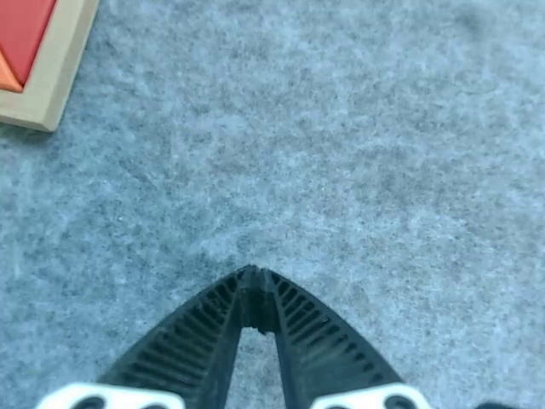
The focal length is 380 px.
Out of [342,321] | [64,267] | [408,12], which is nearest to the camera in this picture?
[342,321]

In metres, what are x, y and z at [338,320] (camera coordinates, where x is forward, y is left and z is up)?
(0.098, -0.014, -0.030)

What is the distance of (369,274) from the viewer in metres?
0.137

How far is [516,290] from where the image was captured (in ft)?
0.451

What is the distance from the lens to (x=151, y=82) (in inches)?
5.73

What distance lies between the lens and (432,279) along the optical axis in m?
0.137

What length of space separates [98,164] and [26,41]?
1.99 inches

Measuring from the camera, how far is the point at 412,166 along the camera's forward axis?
0.143 metres

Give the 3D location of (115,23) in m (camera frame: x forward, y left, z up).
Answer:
(0.149, 0.065, 0.070)

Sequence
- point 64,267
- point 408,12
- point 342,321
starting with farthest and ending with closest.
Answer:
point 408,12, point 64,267, point 342,321

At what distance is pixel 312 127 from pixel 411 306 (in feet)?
0.242

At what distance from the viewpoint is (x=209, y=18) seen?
15.1cm

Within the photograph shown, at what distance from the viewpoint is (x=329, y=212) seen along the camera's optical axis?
140mm

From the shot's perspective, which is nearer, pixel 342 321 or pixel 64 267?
pixel 342 321

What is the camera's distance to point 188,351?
0.291ft

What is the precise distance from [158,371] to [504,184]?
13.1 centimetres

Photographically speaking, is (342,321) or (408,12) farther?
(408,12)

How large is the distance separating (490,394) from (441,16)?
0.466ft

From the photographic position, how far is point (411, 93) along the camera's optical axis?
0.147 m

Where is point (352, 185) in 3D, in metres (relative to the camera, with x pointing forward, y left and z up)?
(0.141, -0.026, 0.007)

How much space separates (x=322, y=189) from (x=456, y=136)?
0.180ft

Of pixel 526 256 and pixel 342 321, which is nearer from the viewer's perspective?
pixel 342 321

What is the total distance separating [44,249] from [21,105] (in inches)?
2.00
